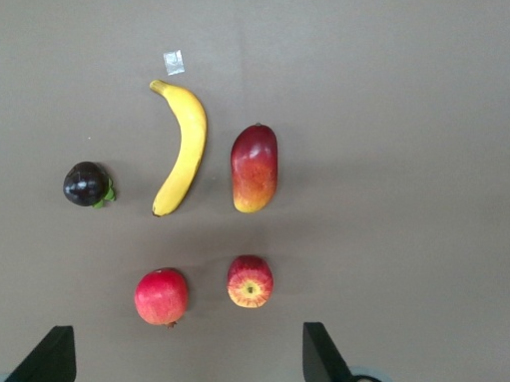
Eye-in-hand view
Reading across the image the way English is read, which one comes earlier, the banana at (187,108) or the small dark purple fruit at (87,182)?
the small dark purple fruit
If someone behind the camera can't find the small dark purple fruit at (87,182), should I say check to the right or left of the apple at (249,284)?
left
